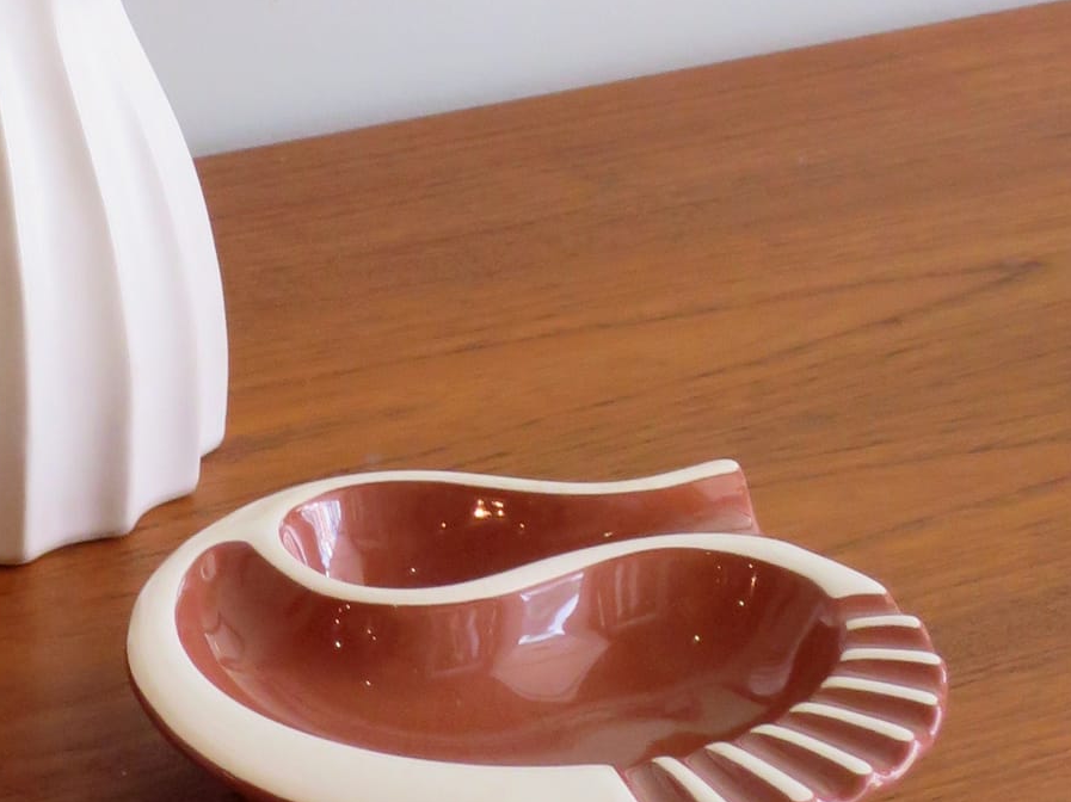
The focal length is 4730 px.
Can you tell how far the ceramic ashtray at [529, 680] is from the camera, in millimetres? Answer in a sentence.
Along the camera's viewing axis, the ceramic ashtray at [529, 680] is 1055mm out.
